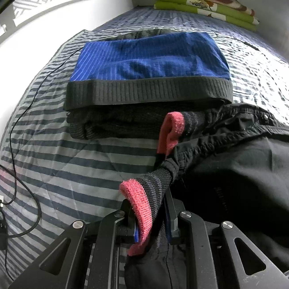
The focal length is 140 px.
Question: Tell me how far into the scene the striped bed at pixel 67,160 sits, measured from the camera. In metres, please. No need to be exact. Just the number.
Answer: 0.17

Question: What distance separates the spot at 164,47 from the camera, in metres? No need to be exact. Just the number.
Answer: 0.17

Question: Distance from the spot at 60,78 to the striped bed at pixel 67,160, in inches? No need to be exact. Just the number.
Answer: 9

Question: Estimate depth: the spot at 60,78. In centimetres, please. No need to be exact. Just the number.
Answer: 26

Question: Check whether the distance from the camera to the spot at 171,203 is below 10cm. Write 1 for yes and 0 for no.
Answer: 1

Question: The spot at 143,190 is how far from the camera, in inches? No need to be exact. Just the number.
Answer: 3

